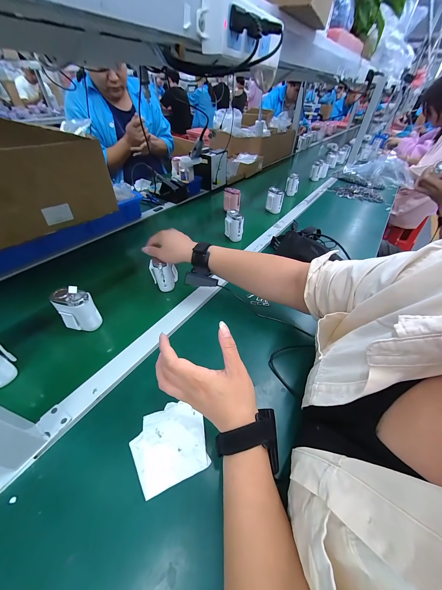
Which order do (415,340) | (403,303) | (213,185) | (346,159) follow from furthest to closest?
(346,159) → (213,185) → (403,303) → (415,340)

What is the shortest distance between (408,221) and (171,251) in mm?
1780

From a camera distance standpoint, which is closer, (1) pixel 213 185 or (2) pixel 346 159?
(1) pixel 213 185

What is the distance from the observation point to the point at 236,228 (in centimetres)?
67.4

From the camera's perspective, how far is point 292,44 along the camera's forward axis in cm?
41.7

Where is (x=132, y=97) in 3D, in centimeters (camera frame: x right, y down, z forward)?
(-46.7, -103.8, 112.6)

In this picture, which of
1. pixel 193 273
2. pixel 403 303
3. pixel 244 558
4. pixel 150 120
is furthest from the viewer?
pixel 150 120

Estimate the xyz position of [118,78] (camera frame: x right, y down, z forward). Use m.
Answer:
(-0.453, -0.954, 0.945)

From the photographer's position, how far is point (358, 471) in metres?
0.16

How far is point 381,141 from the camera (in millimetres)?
1839

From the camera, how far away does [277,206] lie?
33.68 inches

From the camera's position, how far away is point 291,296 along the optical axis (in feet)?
1.33

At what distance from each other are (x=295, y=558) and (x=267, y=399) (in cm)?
16.6

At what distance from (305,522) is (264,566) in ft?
0.18

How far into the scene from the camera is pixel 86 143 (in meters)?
0.51

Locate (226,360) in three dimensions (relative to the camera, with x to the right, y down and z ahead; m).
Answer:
(0.007, 0.078, 0.258)

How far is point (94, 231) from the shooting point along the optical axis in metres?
0.70

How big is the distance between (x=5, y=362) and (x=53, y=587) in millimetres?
290

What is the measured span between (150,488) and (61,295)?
1.097 feet

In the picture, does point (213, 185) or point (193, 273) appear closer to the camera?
point (193, 273)

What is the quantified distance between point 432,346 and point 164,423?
1.050 ft

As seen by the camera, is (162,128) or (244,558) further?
(162,128)

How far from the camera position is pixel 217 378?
0.797ft
